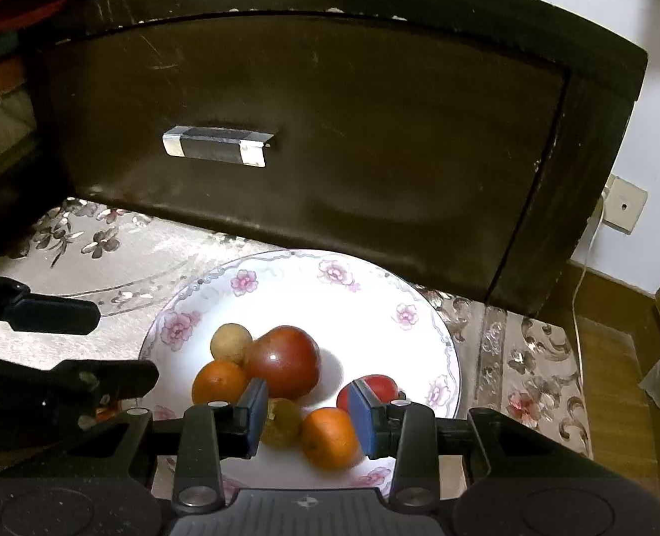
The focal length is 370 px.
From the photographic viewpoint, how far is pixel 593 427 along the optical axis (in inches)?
18.64

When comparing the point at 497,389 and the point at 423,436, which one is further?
the point at 497,389

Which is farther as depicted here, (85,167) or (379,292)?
(85,167)

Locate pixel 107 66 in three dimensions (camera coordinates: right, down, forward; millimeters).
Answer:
(-190, -183, 247)

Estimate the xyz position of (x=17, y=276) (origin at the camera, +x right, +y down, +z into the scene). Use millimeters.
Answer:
(-308, 1, 271)

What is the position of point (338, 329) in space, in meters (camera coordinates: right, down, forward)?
(0.005, 0.041, 0.244)

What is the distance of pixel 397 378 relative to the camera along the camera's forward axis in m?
0.214

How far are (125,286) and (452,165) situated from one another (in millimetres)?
266

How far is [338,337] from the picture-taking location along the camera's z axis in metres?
0.240

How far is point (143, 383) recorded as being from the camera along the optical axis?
0.146m

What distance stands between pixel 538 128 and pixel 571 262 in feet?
1.829

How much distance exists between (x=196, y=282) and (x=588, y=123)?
0.272 metres

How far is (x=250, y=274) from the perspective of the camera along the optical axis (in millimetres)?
257

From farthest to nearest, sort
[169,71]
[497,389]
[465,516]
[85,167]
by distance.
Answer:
1. [85,167]
2. [169,71]
3. [497,389]
4. [465,516]

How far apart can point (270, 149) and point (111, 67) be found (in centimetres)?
17.1

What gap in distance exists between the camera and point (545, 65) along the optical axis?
164 millimetres

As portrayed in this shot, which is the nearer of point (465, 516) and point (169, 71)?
point (465, 516)

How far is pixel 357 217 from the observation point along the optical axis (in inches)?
10.83

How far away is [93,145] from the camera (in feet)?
1.020

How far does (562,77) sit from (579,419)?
220 millimetres

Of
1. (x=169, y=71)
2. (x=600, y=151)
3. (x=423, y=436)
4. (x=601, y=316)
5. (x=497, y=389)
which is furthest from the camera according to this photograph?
(x=601, y=316)

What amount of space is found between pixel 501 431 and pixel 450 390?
112 mm

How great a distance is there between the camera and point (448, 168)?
22.9 centimetres
